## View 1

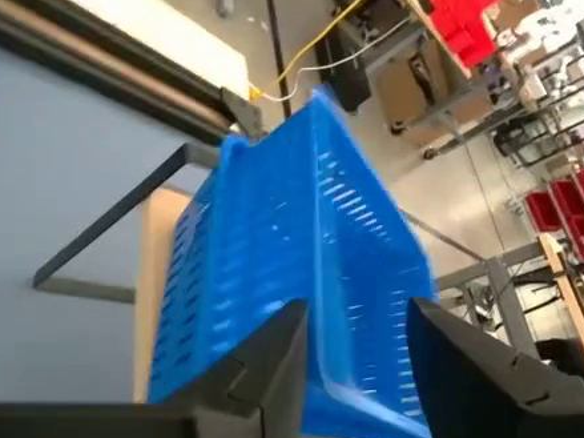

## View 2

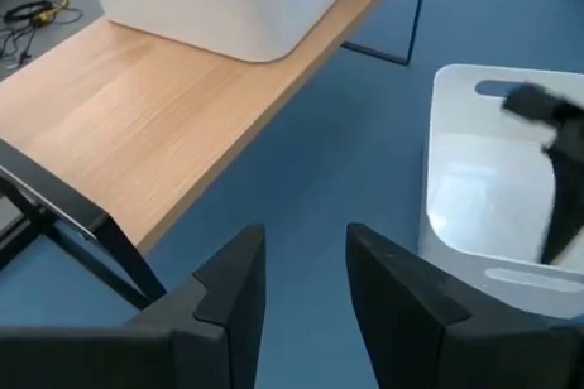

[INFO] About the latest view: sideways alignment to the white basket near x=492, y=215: Right: 187 mm.
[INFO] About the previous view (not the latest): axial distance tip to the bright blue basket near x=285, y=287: 29 mm.
